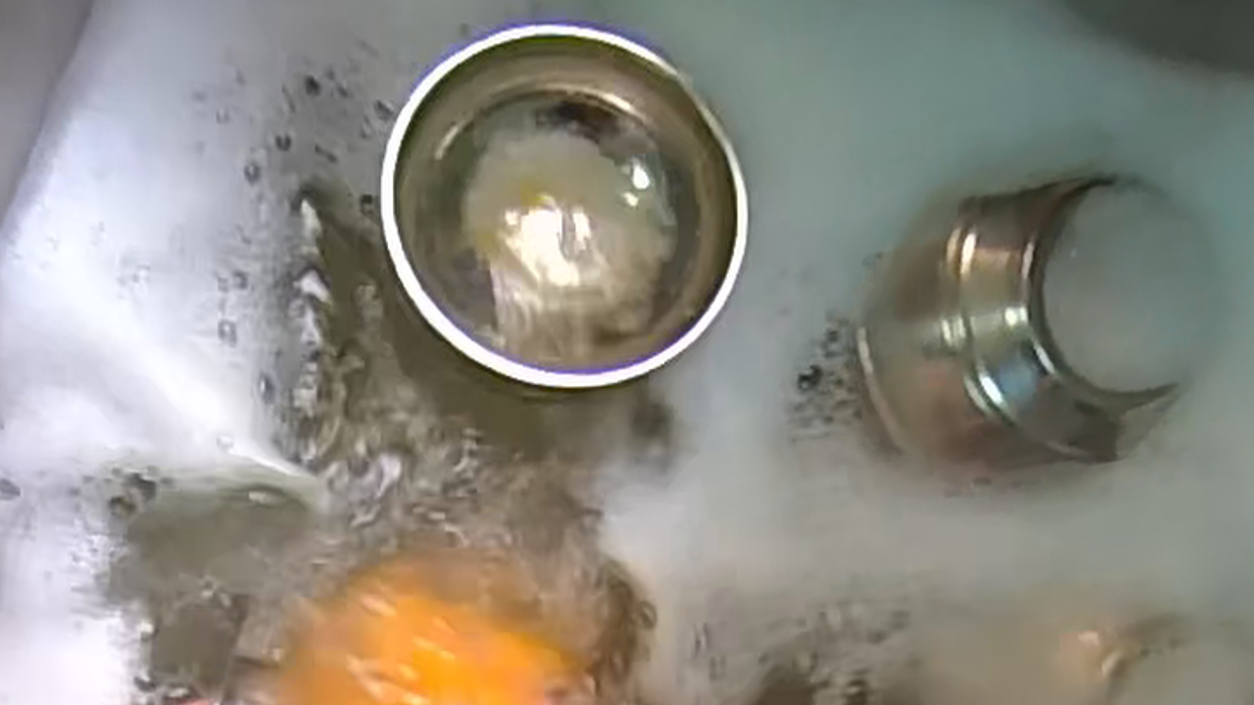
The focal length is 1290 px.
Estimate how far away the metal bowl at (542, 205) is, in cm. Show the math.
Edges: (380, 205), (747, 205)
Actual size ~ 12.4 cm
Size in the image = 747 - 380 = 367 px
Depth = focal length * actual size / size in the image = 1290 * 12.4 / 367 = 43.6 cm
